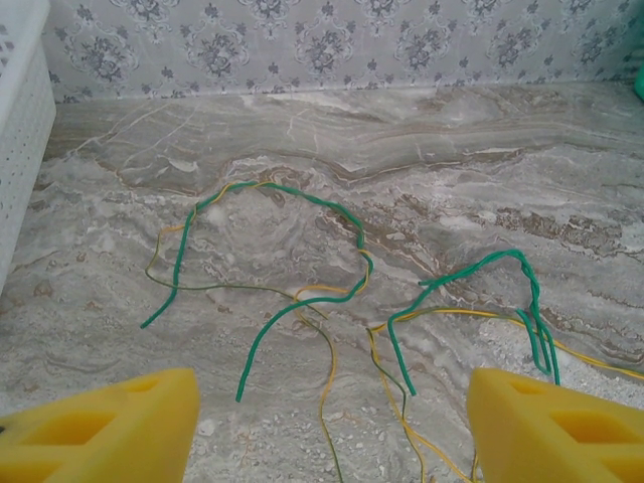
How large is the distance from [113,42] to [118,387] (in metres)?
0.425

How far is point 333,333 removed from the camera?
11.58 inches

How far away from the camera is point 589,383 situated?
0.286m

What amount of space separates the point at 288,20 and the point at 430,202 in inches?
9.32

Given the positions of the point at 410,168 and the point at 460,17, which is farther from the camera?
the point at 460,17

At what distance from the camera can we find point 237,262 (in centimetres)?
32.2

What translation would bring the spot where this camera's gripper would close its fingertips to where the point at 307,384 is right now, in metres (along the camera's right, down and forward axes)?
(-0.015, 0.064, 0.179)

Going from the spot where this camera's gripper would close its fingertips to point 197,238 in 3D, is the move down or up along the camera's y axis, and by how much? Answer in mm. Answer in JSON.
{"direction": "up", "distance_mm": 38}

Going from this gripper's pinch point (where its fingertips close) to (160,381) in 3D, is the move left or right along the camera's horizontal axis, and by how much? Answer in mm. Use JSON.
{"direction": "left", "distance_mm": 36}

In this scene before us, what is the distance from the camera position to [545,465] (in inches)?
2.45

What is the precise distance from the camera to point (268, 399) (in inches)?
10.44

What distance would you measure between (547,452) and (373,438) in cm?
21.7

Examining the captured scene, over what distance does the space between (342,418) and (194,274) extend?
0.156m

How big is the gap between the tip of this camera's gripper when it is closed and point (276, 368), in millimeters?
195

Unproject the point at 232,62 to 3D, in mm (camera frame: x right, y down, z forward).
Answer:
(-103, -197, 432)

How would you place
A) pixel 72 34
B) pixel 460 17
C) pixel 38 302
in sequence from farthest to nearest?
pixel 460 17 > pixel 72 34 > pixel 38 302

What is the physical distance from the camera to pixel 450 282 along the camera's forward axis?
325 millimetres

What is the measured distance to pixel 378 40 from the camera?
43.8 centimetres

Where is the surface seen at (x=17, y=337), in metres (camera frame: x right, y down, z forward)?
(-0.219, 0.067, 0.276)

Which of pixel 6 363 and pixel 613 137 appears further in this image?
pixel 613 137

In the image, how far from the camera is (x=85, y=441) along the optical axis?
71 millimetres

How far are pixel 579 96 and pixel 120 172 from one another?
53.1 cm

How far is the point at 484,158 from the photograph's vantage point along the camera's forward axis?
1.345 feet

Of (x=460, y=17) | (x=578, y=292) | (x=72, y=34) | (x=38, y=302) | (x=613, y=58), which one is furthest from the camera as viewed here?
(x=613, y=58)

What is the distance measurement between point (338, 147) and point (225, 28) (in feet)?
0.548

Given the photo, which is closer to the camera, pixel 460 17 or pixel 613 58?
pixel 460 17

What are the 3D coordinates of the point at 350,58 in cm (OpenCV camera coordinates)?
(2.7, -21.0, 45.2)
